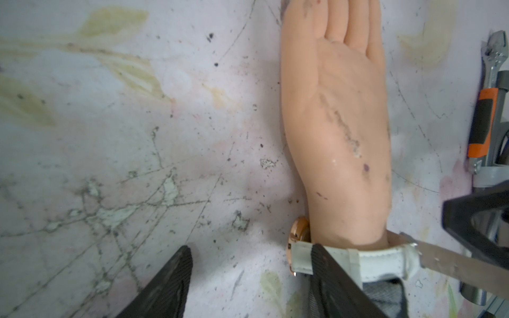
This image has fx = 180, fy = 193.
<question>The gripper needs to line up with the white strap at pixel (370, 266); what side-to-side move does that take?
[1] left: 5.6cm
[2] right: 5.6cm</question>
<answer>2</answer>
